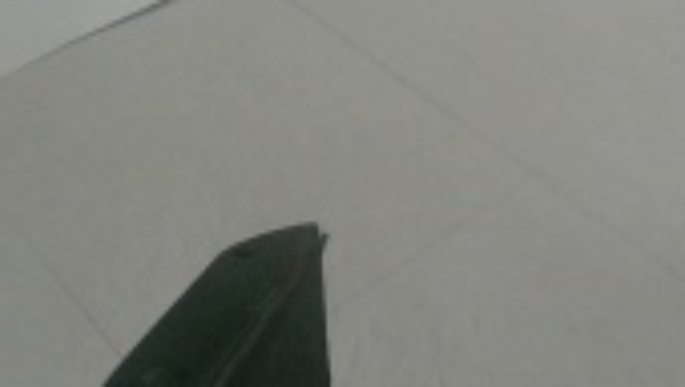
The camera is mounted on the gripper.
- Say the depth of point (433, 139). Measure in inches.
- 8.1 in
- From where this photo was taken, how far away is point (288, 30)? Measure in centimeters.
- 24.2 cm
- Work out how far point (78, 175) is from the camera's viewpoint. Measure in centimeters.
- 20.8 cm
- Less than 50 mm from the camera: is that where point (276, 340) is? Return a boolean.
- False
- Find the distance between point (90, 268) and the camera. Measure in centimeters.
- 18.8 cm
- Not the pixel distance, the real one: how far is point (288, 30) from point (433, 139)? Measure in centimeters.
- 5.8 cm
